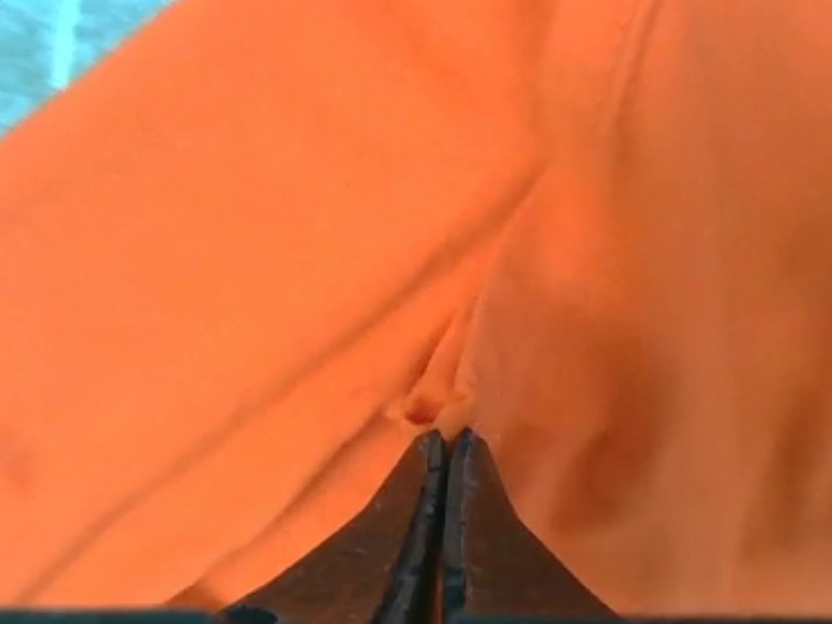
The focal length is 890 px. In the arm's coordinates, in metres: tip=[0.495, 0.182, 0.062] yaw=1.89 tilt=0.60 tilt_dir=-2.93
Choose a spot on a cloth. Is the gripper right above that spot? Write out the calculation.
Cloth: at (722, 157)
Where the gripper would land: (445, 394)
Error right in the picture ≈ 0.054 m
Error up in the picture ≈ 0.046 m
Picture right, in the arm's axes = (cos(yaw), sin(yaw)) = (cos(1.89), sin(1.89)) = (-0.314, 0.949)
Picture up, in the arm's axes = (-sin(yaw), cos(yaw)) = (-0.949, -0.314)
Move = error right × picture right + error up × picture up = 0.054 × (-0.314, 0.949) + 0.046 × (-0.949, -0.314) = (-0.061, 0.037) m
New position = tip + move = (0.495, 0.182) + (-0.061, 0.037) = (0.434, 0.219) m
Length of the move = √((-0.061)² + 0.037²) = 0.071 m
Lined up (within 0.02 m)? 0.071 ≥ 0.02, so no
